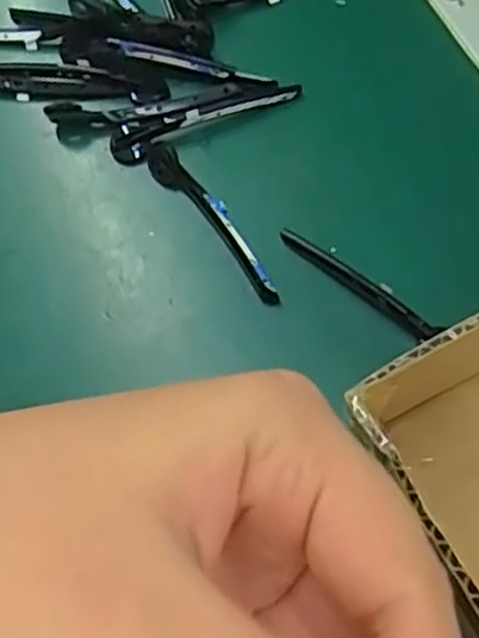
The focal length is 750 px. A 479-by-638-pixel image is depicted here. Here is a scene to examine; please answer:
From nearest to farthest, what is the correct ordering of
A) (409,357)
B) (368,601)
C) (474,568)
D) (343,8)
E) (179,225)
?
(368,601)
(409,357)
(474,568)
(179,225)
(343,8)

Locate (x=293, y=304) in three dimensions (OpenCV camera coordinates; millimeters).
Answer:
(18, -5, 253)

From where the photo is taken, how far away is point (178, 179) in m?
0.274

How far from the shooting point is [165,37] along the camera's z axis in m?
0.291

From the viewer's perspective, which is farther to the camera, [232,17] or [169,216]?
[232,17]

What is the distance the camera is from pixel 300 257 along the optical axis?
257 millimetres

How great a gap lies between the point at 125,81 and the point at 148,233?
65 mm

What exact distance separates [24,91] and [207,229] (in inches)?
3.80

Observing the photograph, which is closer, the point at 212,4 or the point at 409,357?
the point at 409,357

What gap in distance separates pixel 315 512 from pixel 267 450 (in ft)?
0.043

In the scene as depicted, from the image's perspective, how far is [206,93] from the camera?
0.940 feet

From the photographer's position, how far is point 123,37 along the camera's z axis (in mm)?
293

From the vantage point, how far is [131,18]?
298mm

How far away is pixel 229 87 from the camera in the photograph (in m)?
0.286

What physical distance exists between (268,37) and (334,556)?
23.0 centimetres

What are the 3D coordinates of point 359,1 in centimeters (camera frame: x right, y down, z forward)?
(4.9, -12.9, 30.2)

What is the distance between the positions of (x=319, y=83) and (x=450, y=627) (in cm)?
22.0

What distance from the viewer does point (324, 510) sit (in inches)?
5.01

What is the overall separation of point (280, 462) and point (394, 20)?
9.06 inches

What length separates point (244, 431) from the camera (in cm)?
13.0

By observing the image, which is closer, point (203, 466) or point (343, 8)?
point (203, 466)

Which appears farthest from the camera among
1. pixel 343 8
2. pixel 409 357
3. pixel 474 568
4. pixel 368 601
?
pixel 343 8

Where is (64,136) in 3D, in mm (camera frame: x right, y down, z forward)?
(-68, -71, 295)
